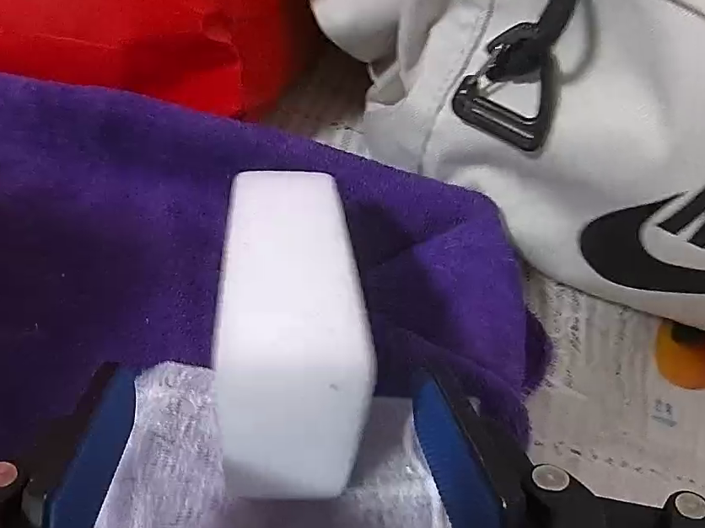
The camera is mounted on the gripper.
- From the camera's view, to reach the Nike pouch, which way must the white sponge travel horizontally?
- Right.
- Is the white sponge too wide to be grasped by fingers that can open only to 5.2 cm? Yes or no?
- No.
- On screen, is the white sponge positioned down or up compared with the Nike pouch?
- Down.
